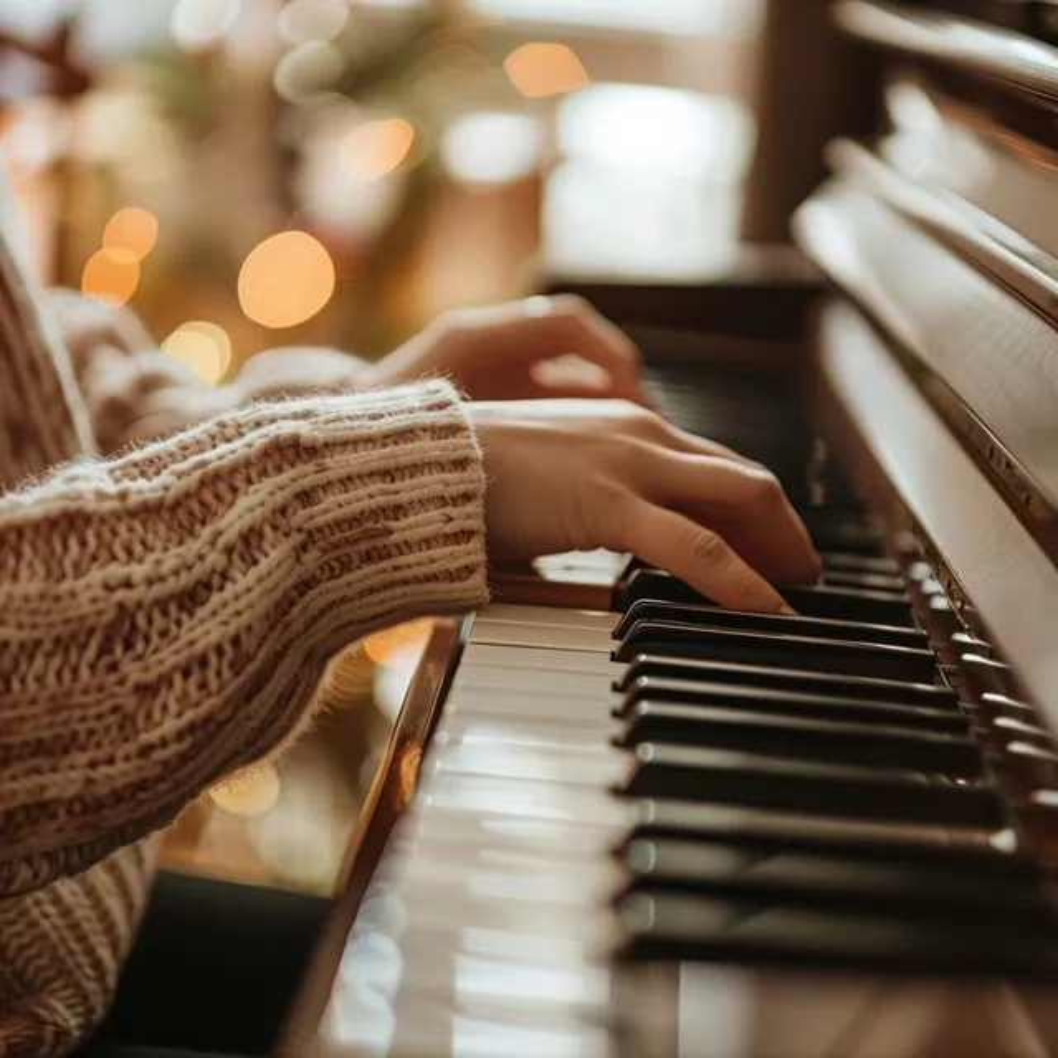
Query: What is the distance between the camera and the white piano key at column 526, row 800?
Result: The camera is 52.1 cm from the white piano key at column 526, row 800.
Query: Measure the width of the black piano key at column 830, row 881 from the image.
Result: It's about 1.2 cm across.
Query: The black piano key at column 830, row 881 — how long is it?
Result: 9.4 cm.
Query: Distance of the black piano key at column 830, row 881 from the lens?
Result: Roughly 48.2 cm.
